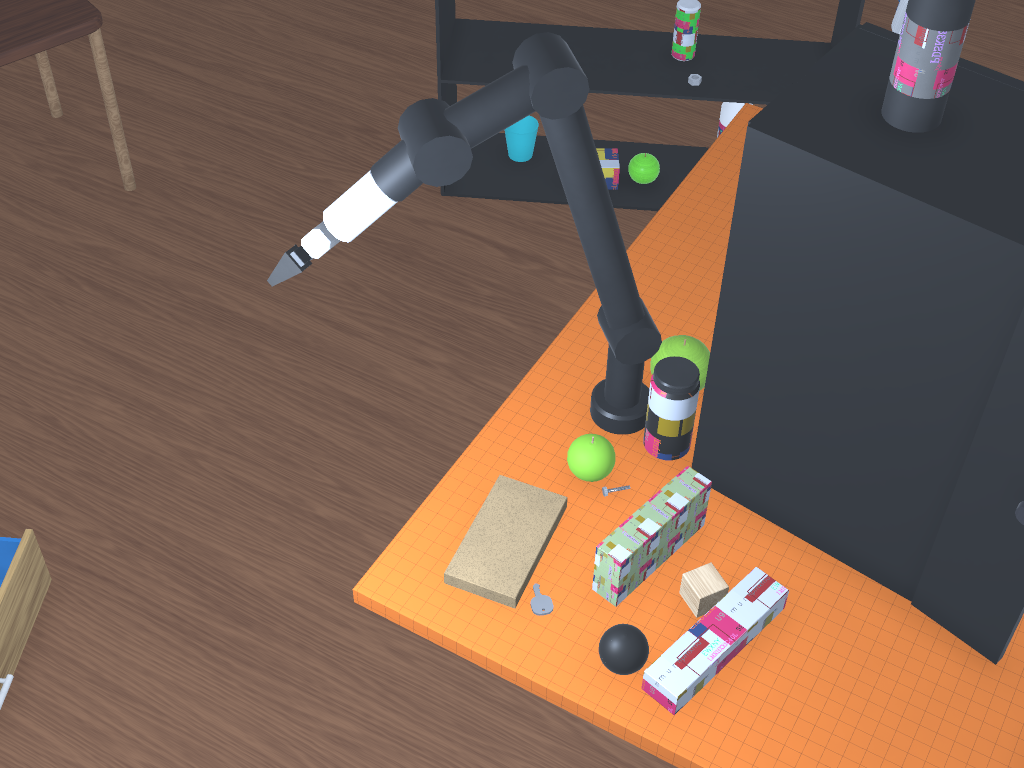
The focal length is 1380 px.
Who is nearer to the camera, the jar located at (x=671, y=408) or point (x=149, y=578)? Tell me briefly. Closer: the jar located at (x=671, y=408)
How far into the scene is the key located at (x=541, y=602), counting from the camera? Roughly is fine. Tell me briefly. It's 1.6 metres away.
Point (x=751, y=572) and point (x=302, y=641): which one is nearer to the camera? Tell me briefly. Point (x=751, y=572) is nearer the lens.
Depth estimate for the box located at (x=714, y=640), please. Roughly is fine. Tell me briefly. I'd estimate 1.6 metres.
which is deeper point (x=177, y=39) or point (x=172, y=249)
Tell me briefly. Looks like point (x=177, y=39).
